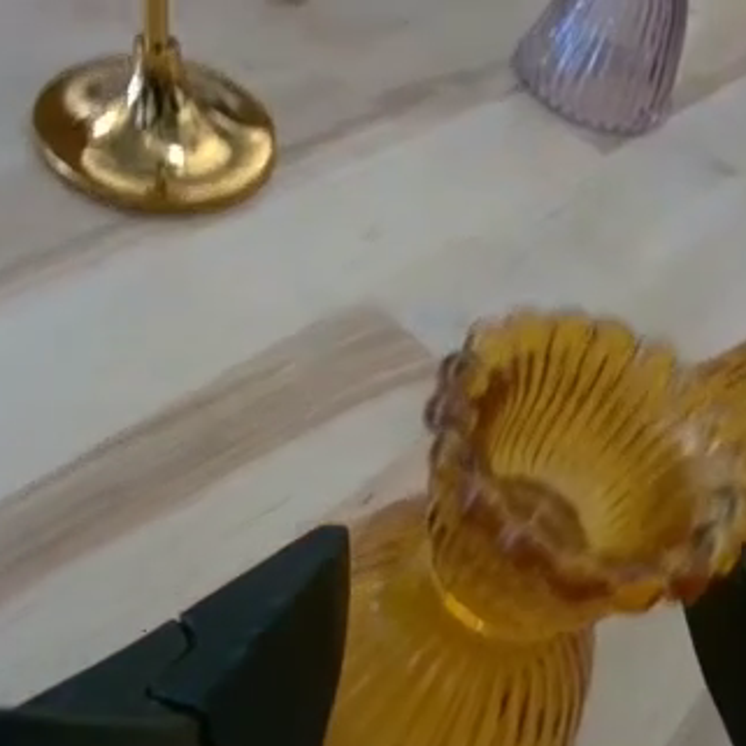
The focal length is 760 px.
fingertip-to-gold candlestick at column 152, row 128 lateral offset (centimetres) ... 9 left
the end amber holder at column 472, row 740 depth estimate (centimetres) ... 11
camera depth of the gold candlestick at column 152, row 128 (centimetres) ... 21
